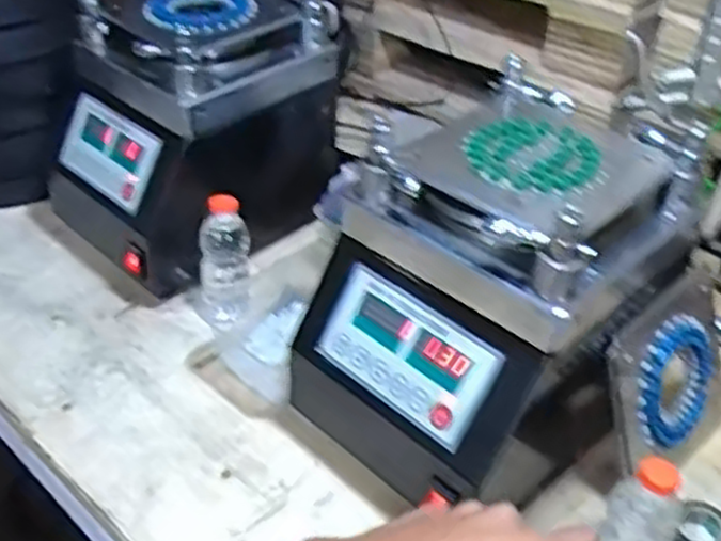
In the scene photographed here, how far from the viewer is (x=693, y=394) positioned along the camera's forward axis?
2.546 feet

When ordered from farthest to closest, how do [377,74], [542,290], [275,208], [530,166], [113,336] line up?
[377,74]
[275,208]
[113,336]
[530,166]
[542,290]

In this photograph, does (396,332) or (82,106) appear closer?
(396,332)

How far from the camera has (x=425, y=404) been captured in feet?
2.183

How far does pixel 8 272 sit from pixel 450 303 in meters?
0.591

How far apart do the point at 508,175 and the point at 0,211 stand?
2.393 ft

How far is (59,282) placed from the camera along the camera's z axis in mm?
972

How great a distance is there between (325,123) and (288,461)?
44.8 cm

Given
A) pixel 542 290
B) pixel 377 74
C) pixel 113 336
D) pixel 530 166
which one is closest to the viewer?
pixel 542 290

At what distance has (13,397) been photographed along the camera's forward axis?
0.852m

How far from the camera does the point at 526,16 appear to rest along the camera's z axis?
1.484m

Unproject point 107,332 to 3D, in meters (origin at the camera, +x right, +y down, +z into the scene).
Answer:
(-0.284, 0.070, 0.918)

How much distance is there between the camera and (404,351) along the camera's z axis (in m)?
0.680

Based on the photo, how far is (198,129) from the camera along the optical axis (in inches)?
33.38

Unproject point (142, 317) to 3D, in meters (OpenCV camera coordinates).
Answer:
(-0.251, 0.054, 0.943)

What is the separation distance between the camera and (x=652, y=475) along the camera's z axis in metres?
0.600

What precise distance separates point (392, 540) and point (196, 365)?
479 millimetres

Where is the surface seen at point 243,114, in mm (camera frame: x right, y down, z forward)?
(-126, -166, 889)

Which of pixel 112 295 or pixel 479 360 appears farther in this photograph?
pixel 112 295

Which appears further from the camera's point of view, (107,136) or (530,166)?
(107,136)

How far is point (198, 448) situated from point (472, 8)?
39.79 inches

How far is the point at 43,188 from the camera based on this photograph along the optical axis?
1.121 metres

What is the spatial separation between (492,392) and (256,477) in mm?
246
